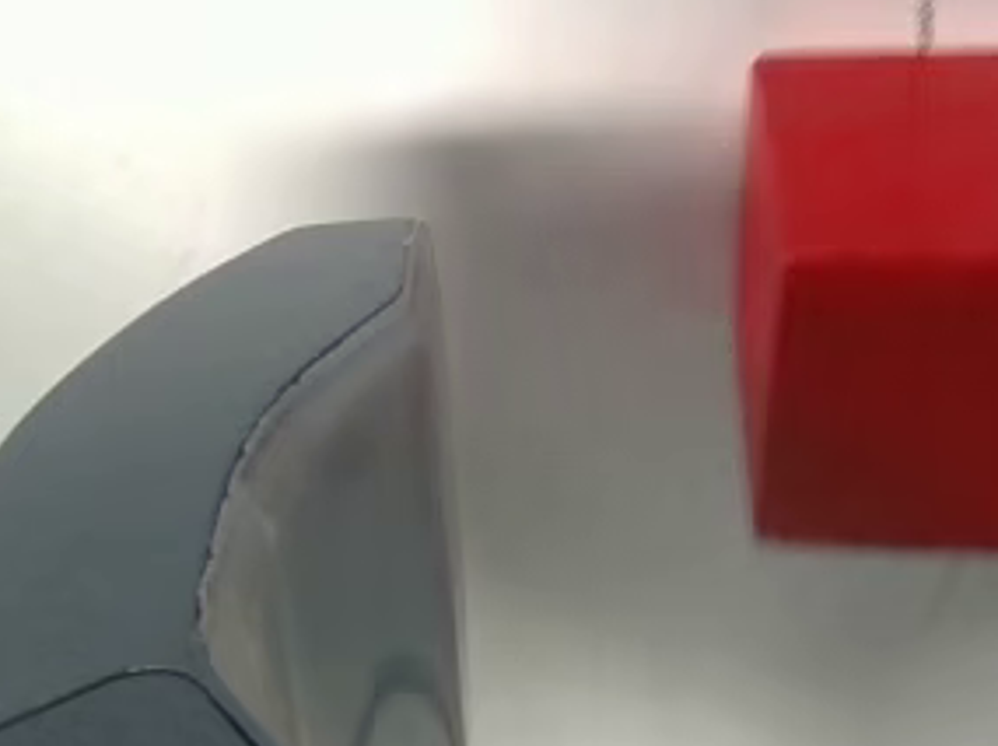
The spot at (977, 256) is 4.0 cm above the table.
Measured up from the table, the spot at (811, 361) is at 4.2 cm.
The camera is 14.3 cm above the table.
